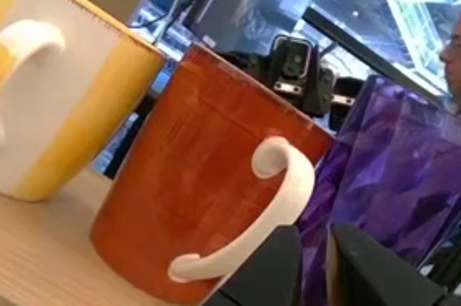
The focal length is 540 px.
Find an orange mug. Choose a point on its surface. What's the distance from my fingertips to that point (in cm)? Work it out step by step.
Where the fingertips would meet: pixel (306, 247), depth ≈ 11.0 cm
Orange mug: pixel (202, 197), depth ≈ 26.1 cm
Forward = object depth − fingertip depth = 26.1 − 11.0 = 15.1 cm
Right of the fingertips ≈ -3.6 cm
Down from the fingertips ≈ 0.2 cm
Total distance = √(forward² + right² + down²) = √(15.1² + (-3.6)² + 0.2²) = 15.5 cm
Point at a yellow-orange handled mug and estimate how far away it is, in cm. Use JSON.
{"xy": [60, 72], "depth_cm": 25.0}
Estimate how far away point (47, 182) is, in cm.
28.5
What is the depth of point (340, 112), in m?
0.62
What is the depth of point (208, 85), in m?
0.26
